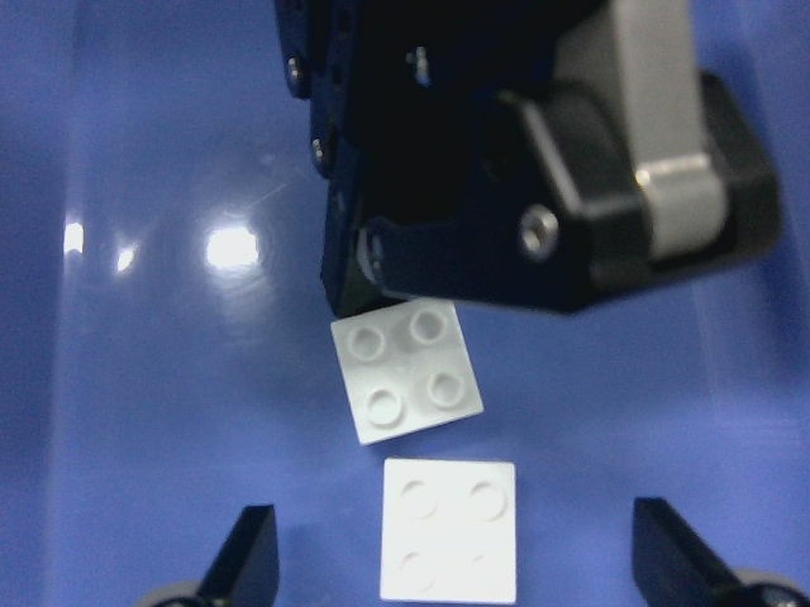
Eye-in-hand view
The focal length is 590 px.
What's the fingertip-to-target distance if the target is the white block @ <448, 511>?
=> The distance from the fingertips to the white block @ <448, 511> is 0.022 m.
